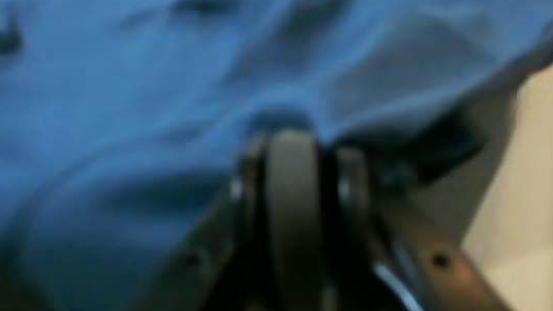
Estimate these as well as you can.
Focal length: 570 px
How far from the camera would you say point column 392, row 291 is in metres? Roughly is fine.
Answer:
0.08 m
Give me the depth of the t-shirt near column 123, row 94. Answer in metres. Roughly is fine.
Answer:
0.30 m
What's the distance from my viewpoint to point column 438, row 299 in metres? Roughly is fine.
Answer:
0.07 m
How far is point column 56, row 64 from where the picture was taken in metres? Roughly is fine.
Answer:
0.33 m
